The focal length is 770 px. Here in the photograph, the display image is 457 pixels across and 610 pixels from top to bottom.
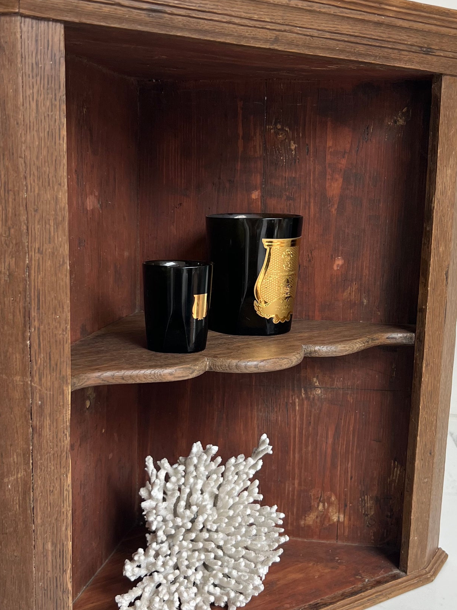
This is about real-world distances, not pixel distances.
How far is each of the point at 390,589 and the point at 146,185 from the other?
56 centimetres

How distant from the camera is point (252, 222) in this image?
809 millimetres

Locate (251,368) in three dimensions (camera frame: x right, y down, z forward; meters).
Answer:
(0.02, 0.06, 0.73)

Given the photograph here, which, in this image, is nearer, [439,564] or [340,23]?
[340,23]

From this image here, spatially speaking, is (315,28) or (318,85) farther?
(318,85)

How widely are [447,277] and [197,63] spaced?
14.1 inches

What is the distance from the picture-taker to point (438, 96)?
32.7 inches

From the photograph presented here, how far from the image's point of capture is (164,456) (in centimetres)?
101

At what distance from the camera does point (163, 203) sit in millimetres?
958

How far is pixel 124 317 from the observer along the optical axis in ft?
3.10

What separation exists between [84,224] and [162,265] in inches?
4.9

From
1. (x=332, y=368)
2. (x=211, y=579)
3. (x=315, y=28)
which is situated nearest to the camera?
(x=315, y=28)

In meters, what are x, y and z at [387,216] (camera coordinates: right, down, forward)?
(0.19, -0.11, 0.93)

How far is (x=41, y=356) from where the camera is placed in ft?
1.96

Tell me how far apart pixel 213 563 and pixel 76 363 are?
282 millimetres

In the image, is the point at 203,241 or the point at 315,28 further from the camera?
the point at 203,241

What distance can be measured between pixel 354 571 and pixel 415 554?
7cm

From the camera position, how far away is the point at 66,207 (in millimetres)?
595

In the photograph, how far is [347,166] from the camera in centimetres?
93

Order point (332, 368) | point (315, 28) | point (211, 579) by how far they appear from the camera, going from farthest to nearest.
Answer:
point (332, 368), point (211, 579), point (315, 28)

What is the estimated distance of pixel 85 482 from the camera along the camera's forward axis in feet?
2.78

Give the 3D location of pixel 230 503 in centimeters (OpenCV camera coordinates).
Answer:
(0, 22, 84)

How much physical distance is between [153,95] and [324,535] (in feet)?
1.96
